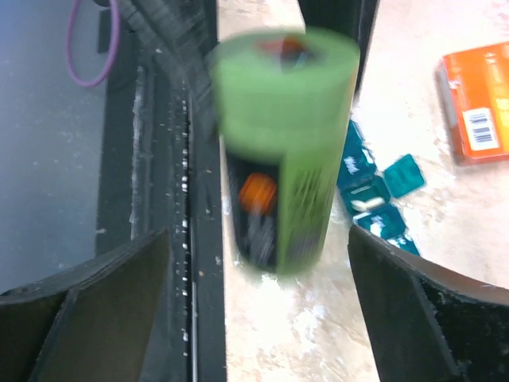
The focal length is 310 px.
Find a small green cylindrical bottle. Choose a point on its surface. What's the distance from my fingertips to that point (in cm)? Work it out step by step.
Where the fingertips would meet: at (257, 233), depth ≈ 14.9 cm
Small green cylindrical bottle: at (282, 143), depth ≈ 10.8 cm
Ahead = object depth − fingertip depth = 10.8 − 14.9 = -4.1 cm
Right of the fingertips ≈ 0.9 cm
Down from the fingertips ≈ -3.6 cm
Straight-line distance = √(ahead² + right² + down²) = √((-4.1)² + 0.9² + (-3.6)²) = 5.5 cm
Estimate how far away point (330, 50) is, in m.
0.105
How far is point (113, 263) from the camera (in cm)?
9.7
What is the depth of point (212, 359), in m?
0.303
